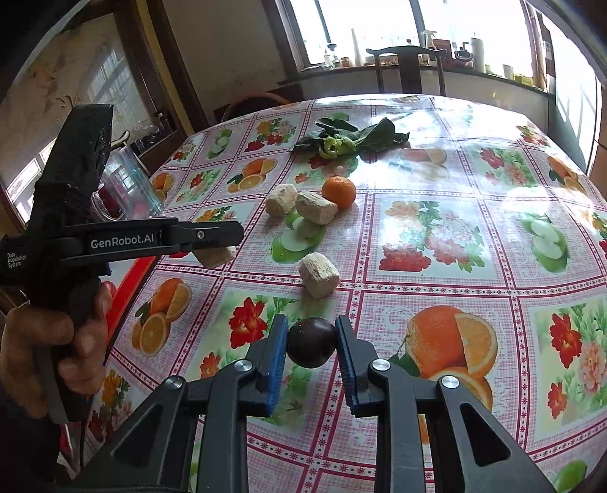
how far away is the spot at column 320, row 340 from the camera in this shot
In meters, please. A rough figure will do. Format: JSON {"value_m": 0.11}
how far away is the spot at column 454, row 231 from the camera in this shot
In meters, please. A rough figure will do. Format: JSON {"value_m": 0.18}
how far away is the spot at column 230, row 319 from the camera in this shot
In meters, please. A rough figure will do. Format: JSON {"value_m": 0.18}
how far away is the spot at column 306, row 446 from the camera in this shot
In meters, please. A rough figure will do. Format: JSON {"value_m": 0.10}
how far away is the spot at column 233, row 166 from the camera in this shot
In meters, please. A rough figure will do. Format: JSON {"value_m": 0.38}
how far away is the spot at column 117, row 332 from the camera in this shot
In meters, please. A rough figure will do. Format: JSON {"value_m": 0.19}
